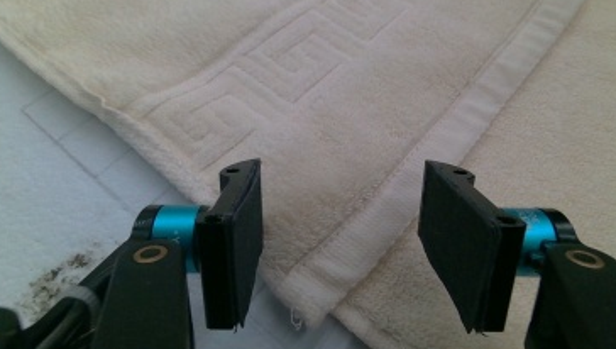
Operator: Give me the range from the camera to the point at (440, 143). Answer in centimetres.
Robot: 14.1cm from the camera.
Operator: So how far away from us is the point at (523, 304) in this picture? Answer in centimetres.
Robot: It's 10.6cm away.
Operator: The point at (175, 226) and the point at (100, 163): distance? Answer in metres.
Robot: roughly 0.073m
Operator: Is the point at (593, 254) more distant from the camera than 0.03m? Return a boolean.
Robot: True
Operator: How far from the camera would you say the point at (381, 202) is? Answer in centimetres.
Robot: It's roughly 12.8cm from the lens.
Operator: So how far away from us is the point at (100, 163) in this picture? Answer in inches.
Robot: I'd say 5.2in.
